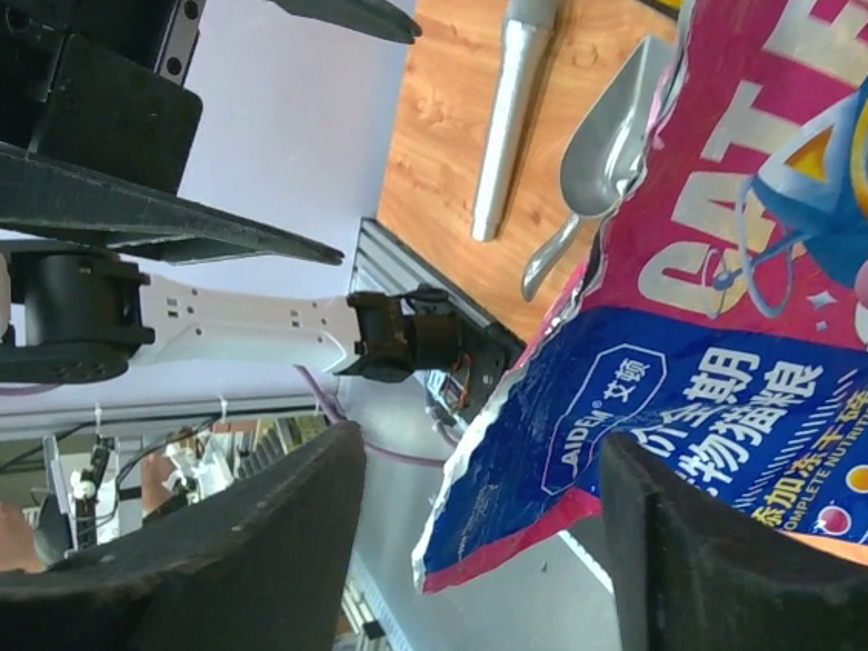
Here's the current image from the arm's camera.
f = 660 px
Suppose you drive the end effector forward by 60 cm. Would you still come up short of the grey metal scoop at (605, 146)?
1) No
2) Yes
1) No
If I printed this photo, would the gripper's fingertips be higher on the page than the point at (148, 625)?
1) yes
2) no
1) yes
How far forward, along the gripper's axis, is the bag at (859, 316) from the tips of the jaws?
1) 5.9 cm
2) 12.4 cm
1) 5.9 cm
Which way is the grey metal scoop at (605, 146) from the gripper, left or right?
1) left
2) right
2) right
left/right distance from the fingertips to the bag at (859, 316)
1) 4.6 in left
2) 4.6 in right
2) 4.6 in right
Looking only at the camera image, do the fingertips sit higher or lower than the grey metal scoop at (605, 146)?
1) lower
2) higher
1) lower
